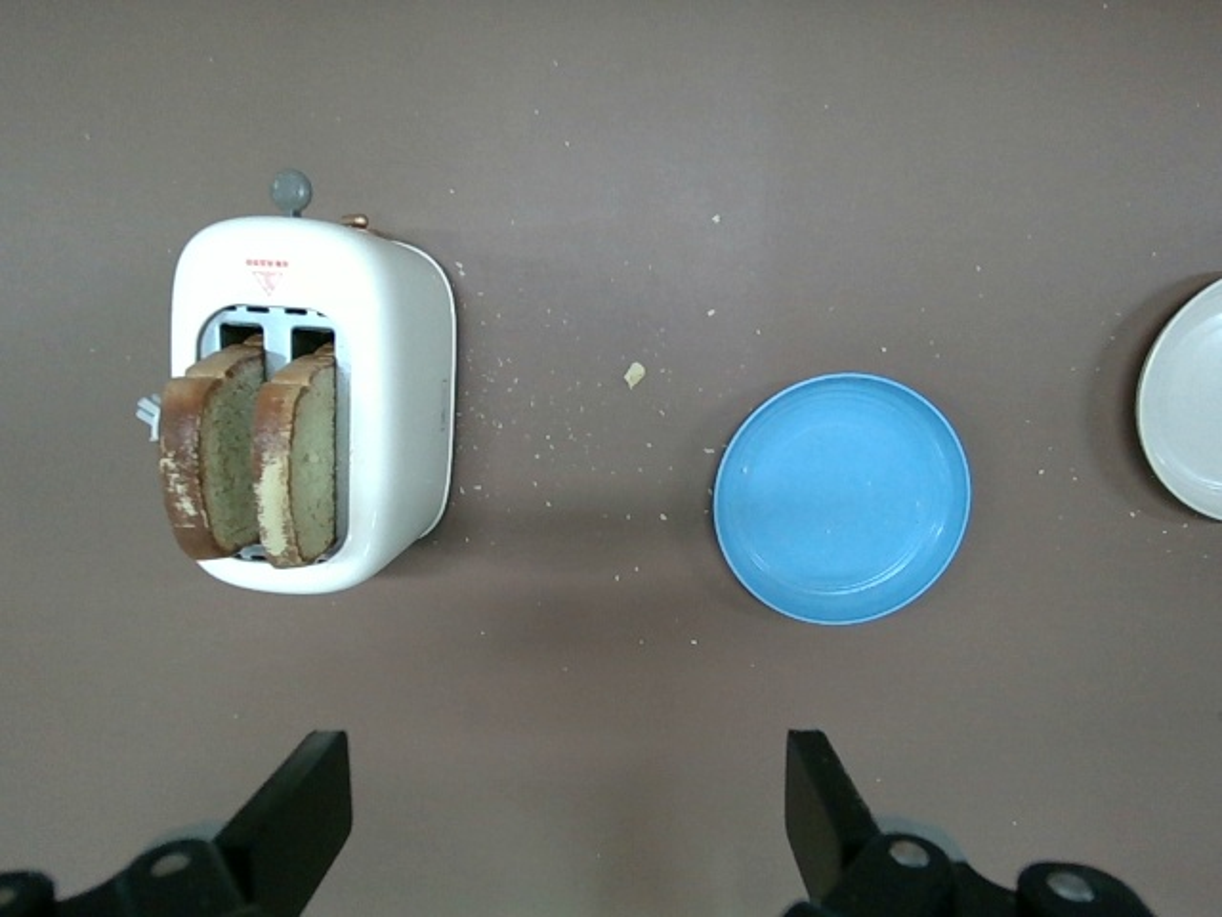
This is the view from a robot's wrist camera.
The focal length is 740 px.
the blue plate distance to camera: 58.6 centimetres
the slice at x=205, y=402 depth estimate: 36.3 centimetres
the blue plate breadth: 19.7 centimetres
